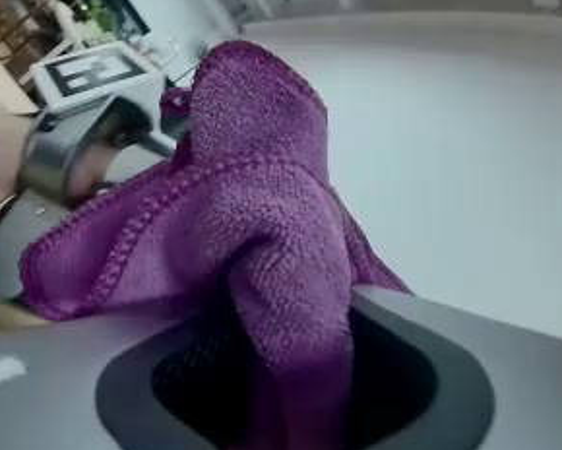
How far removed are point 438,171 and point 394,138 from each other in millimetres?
289

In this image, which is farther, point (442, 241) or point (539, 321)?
point (442, 241)

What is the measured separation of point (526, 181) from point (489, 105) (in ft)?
1.39

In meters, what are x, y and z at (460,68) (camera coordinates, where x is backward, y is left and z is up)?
(-1.168, -0.907, 0.742)

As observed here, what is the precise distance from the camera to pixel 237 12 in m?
3.62

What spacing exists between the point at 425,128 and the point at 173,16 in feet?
13.55

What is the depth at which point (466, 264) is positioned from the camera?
2.578ft

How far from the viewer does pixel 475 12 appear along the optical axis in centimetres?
114.3

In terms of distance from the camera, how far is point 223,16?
357.3cm

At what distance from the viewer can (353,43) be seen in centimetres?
186.7

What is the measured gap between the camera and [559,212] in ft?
2.21

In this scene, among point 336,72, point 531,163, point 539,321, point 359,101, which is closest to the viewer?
point 539,321

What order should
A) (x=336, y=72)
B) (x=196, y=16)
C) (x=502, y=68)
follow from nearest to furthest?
(x=502, y=68) < (x=336, y=72) < (x=196, y=16)

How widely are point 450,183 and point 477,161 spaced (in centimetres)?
13.4

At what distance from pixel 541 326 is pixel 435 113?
3.088 feet

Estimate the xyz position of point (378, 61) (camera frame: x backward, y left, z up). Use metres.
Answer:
(-1.573, -0.615, 1.004)

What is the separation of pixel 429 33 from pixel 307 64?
0.97 meters

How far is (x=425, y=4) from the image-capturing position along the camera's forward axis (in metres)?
1.46

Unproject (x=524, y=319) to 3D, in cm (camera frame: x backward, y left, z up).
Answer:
(-62.6, -60.0, -27.7)

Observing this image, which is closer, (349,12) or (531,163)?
(531,163)

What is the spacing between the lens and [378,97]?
4.569 ft

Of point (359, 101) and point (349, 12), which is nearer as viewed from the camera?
point (359, 101)

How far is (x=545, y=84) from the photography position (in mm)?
851
